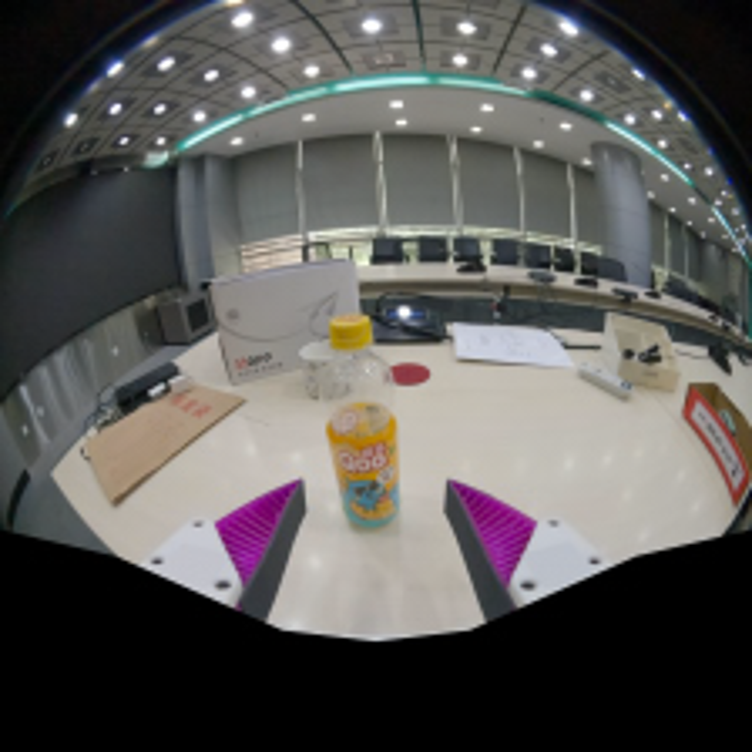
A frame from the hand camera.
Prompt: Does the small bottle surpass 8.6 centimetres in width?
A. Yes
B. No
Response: B

